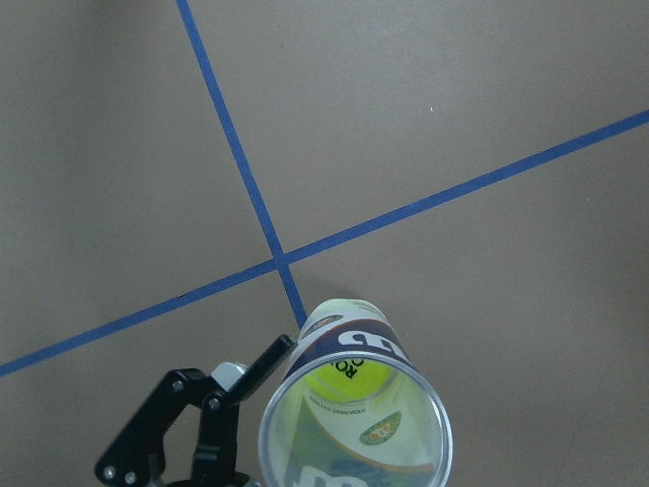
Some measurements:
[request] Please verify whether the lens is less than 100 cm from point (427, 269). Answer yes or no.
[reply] Yes.
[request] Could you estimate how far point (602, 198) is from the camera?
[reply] About 39.1 cm.
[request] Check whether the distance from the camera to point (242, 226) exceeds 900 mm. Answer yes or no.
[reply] No.
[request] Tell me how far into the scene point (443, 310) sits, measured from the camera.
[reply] About 39.5 cm.
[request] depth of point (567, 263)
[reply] About 38.8 cm.
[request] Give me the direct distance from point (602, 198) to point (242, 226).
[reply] About 30.9 cm.
